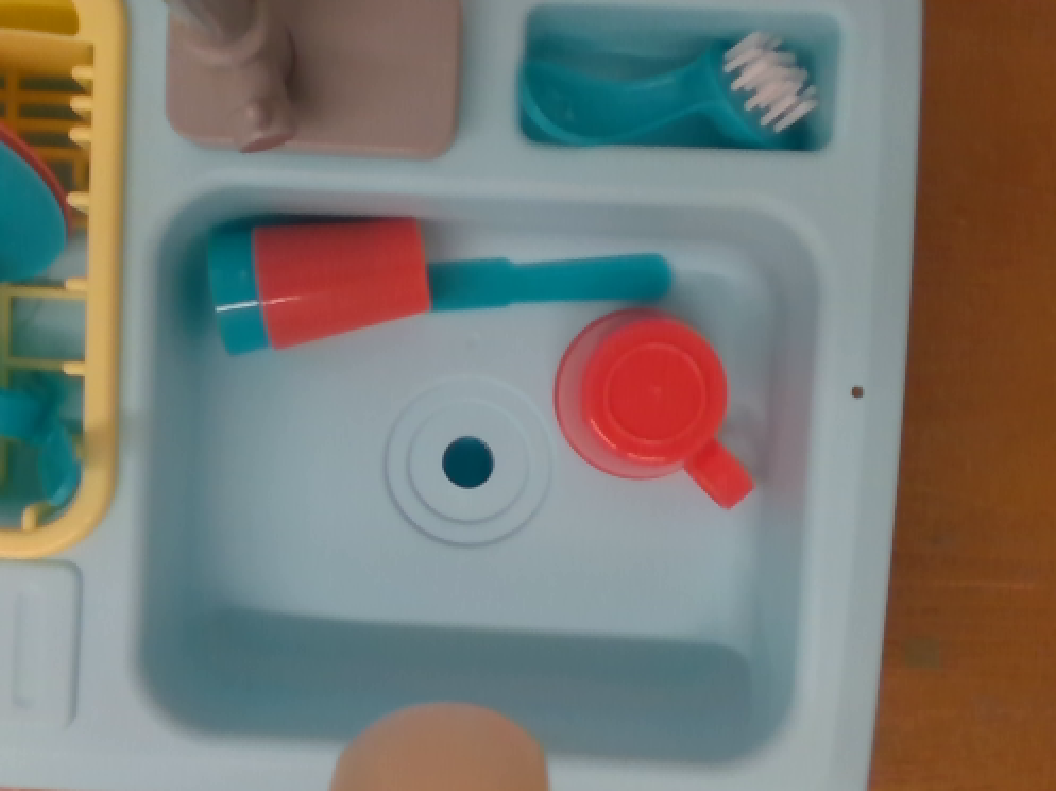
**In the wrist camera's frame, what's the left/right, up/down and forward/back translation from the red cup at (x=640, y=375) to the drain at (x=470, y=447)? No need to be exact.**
left 5 cm, down 2 cm, forward 5 cm

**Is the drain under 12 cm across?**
yes

